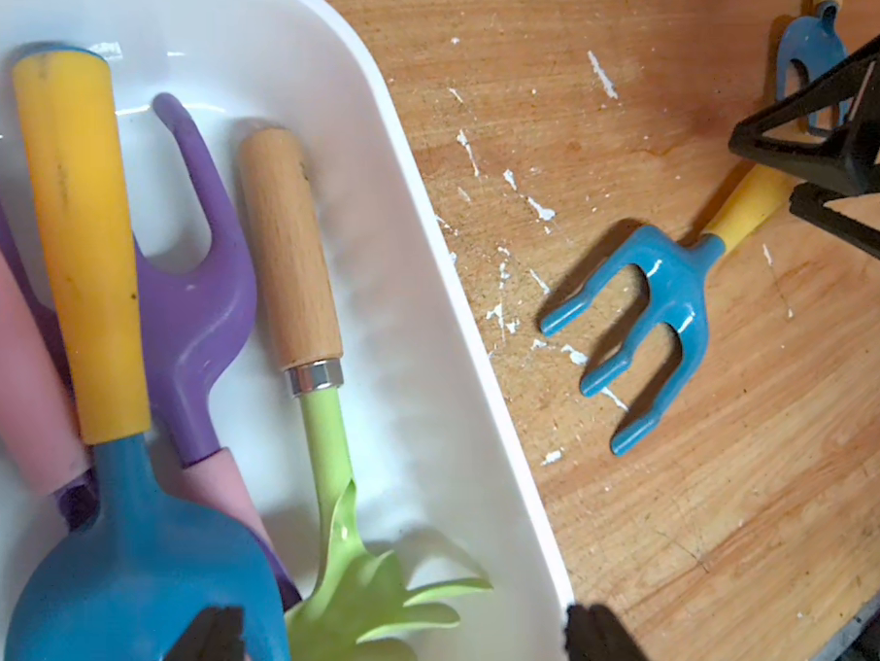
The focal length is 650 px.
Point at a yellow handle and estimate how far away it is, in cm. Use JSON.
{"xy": [65, 83], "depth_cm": 17.7}
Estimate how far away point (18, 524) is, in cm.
18.9
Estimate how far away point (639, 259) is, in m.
0.315
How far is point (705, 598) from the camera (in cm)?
30.2
